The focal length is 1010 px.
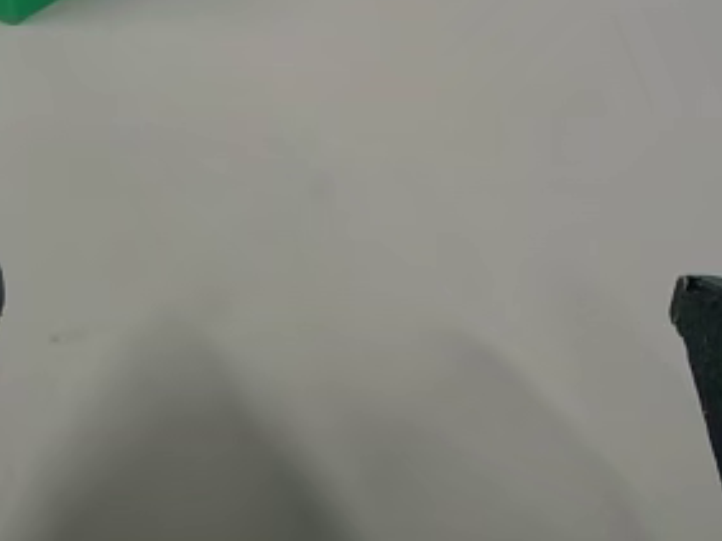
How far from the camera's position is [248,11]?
19.2 centimetres

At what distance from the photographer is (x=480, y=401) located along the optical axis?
0.398ft

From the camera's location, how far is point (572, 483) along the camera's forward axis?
0.11m

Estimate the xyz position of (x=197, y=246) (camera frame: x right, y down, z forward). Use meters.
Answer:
(-0.023, -0.003, 0.139)

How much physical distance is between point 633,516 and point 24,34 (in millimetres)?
133

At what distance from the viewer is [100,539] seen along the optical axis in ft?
0.34

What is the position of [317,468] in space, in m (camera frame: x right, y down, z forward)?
(-0.005, 0.022, 0.115)

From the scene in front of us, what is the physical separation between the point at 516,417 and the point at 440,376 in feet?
0.03

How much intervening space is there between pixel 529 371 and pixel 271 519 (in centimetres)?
3.7

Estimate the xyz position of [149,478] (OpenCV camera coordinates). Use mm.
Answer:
(-24, 23, 111)

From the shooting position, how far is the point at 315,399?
0.12 m

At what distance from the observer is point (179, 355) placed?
12.5 centimetres

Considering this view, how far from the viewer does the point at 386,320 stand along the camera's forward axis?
5.14 inches

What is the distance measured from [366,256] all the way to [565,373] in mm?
31

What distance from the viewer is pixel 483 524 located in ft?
0.36

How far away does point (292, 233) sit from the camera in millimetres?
142
